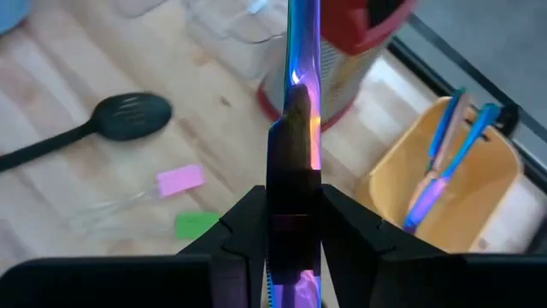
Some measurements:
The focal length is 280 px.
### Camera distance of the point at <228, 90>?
424 mm

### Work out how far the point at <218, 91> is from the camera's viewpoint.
421 mm

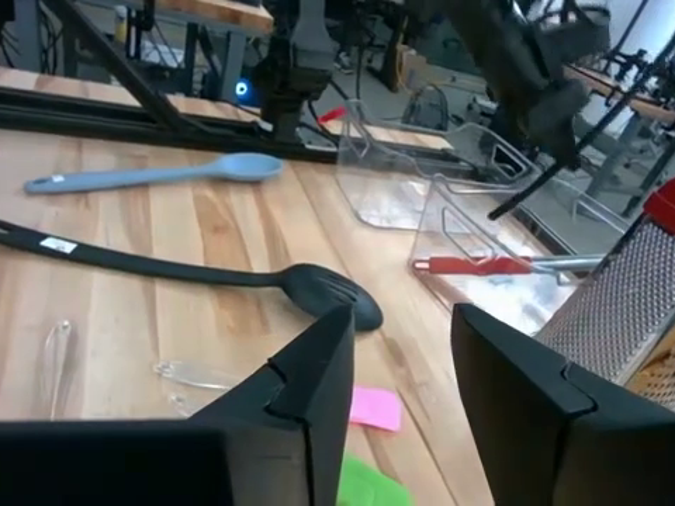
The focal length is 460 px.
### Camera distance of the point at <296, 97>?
628 mm

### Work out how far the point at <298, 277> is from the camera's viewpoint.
414 mm

